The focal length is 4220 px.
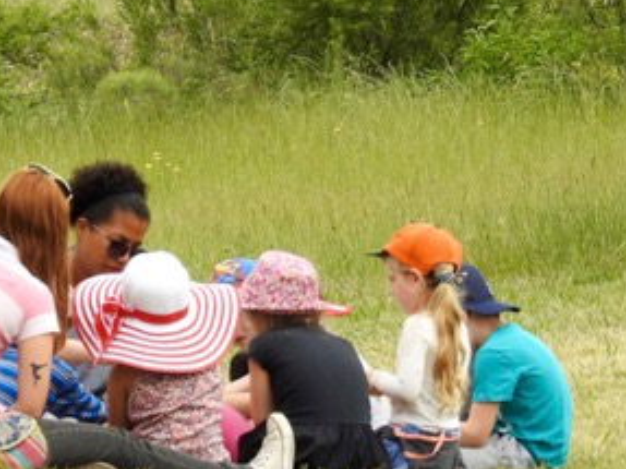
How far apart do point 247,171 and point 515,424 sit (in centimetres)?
1818

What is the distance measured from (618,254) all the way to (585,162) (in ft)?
17.6

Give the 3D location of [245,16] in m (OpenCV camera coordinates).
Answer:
(-0.72, -2.31, 44.71)

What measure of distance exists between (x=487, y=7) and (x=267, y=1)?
91.1 inches

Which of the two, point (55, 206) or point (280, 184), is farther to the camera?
point (280, 184)

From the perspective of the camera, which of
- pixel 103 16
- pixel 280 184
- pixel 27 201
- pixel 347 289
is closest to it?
pixel 27 201

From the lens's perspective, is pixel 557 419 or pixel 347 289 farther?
pixel 347 289

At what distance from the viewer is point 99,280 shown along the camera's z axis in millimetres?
13260

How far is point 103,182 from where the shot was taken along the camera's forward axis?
14184mm

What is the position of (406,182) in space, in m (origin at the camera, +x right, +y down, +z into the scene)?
(0.63, -0.35, 28.52)

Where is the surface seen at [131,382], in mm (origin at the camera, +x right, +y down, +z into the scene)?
(-556, 455, 12968)

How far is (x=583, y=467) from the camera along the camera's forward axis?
13.6 metres

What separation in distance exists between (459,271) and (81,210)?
1.51 metres

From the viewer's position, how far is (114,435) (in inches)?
508

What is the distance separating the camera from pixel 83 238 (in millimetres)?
14180

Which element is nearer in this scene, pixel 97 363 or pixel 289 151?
pixel 97 363

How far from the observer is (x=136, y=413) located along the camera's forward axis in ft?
42.9

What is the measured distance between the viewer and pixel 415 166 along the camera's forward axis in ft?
97.3

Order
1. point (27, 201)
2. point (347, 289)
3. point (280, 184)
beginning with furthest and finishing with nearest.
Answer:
1. point (280, 184)
2. point (347, 289)
3. point (27, 201)

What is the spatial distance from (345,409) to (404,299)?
56 cm

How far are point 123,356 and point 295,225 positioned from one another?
13.7 meters

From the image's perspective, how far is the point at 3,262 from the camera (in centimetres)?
1258

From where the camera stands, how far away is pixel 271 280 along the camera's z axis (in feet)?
42.6
